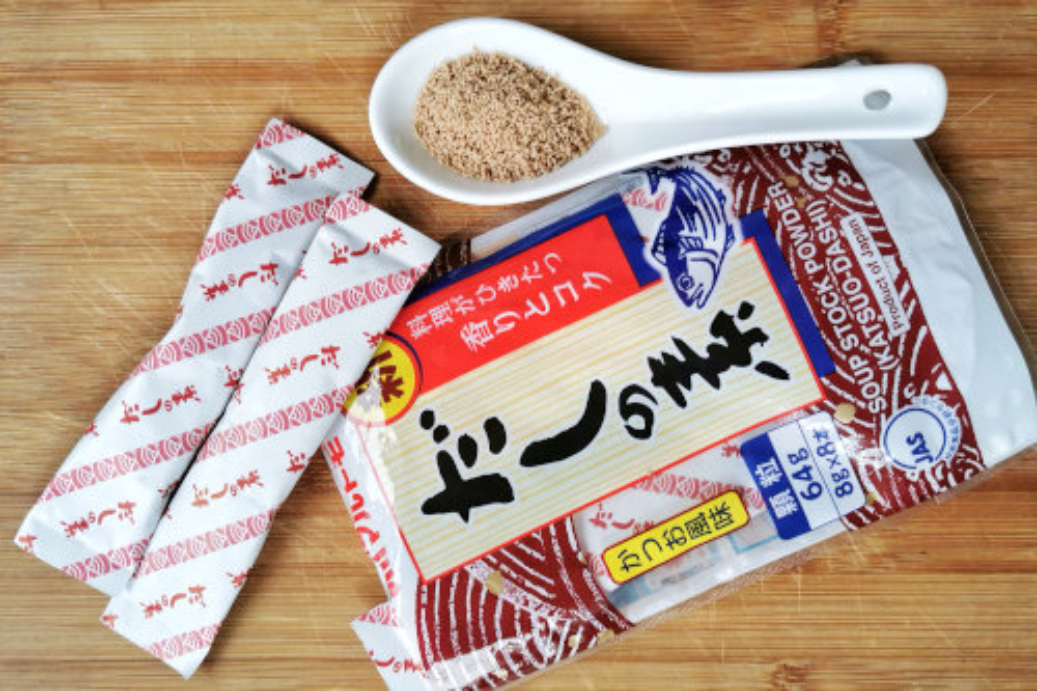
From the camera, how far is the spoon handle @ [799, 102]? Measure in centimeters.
23.4 cm

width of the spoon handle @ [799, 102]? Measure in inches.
0.6 in

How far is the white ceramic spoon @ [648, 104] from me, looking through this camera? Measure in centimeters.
24.1 cm

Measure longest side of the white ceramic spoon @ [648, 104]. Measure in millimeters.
133 mm

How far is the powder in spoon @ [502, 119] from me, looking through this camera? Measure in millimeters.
234 mm

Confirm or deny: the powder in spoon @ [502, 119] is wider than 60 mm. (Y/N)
N

